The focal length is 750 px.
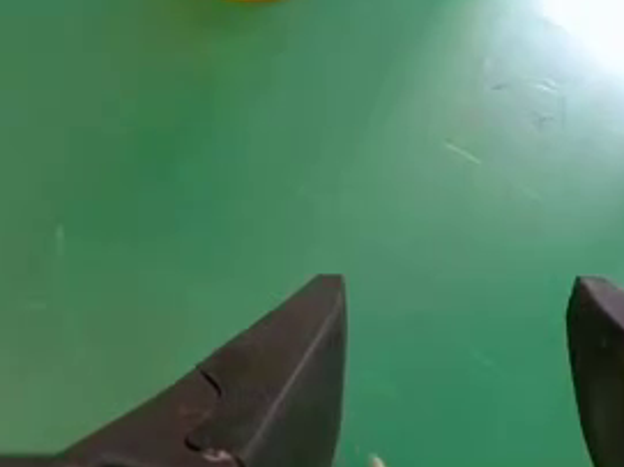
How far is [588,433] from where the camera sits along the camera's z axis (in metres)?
0.08

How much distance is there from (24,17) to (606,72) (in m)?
0.26

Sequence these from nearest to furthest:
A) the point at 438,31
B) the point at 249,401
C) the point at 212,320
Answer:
the point at 249,401 → the point at 212,320 → the point at 438,31

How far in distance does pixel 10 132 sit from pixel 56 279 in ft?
0.17

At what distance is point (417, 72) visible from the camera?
0.31m

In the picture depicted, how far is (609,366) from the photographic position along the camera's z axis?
76mm

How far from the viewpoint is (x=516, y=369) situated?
0.879 feet

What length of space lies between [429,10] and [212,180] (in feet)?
0.46

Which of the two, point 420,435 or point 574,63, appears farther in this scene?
point 574,63

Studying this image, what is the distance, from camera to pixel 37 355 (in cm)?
22.0

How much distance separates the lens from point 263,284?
0.25m

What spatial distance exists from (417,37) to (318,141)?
79 millimetres

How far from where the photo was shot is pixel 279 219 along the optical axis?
262 millimetres

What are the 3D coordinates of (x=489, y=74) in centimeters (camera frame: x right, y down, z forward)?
(8.0, -7.1, 32.6)

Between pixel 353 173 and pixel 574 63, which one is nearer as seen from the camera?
pixel 353 173

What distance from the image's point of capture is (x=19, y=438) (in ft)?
0.69

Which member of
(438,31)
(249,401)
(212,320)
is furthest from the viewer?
(438,31)

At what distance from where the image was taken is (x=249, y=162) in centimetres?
26.7

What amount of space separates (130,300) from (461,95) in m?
0.17

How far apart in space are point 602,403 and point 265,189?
0.646 ft

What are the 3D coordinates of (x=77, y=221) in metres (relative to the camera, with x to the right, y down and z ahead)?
(-0.073, -0.004, 0.239)

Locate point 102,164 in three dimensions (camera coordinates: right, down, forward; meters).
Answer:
(-0.068, -0.023, 0.249)
